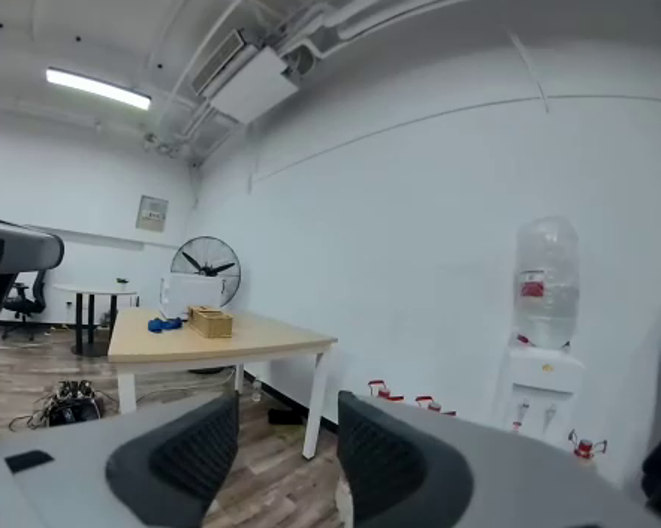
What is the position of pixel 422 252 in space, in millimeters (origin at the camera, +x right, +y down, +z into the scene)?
(503, -69, 1221)

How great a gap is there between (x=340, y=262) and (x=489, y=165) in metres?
1.042

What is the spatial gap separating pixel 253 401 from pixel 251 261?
1.287m

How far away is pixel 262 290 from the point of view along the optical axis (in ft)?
6.410

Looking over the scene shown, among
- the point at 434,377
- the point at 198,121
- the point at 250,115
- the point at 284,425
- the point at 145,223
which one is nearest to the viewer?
the point at 434,377

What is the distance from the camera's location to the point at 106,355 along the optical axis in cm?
155.8

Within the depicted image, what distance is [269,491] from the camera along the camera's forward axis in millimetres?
728

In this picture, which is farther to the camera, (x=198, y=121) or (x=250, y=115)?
(x=198, y=121)

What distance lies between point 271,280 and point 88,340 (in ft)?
7.984

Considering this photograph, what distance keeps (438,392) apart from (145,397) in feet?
6.519

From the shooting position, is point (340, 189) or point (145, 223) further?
point (145, 223)

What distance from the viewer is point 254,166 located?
2332mm

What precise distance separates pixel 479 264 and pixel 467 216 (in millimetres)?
251

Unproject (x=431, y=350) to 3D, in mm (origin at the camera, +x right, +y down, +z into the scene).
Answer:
(537, 440, 1103)

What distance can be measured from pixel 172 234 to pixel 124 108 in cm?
198.9

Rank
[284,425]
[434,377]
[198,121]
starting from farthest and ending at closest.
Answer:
[198,121] → [284,425] → [434,377]

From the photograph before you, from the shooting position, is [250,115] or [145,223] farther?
[145,223]

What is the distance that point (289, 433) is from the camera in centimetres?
124.7

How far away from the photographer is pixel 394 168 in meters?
1.384

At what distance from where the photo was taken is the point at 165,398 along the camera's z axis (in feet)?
4.100

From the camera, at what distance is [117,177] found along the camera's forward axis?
7.568 feet

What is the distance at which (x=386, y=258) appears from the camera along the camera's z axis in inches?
52.71

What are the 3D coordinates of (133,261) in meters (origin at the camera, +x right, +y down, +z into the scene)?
(-2.845, -0.100, 2.558)
